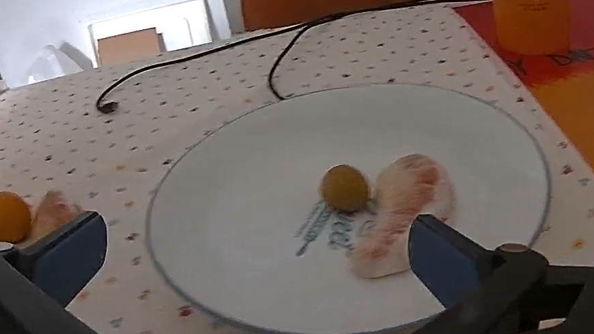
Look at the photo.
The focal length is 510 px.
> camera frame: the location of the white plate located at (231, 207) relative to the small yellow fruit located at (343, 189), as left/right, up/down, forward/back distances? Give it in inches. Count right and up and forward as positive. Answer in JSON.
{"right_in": -2.4, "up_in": -0.6, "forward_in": 0.8}
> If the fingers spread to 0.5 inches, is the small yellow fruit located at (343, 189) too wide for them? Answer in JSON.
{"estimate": true}
